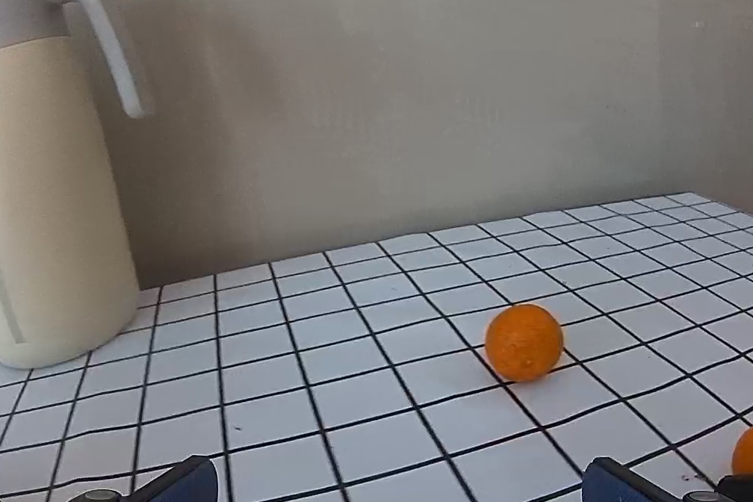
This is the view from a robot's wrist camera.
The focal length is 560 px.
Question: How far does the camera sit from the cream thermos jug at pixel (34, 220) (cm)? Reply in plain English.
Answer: I'd say 29.4 cm.

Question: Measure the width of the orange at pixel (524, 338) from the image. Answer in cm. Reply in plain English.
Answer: That'd be about 3.9 cm.

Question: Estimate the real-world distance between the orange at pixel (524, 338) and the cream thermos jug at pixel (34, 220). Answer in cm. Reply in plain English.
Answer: That's roughly 30.1 cm.

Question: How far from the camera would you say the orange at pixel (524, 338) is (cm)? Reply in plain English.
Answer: 26.7 cm or so.

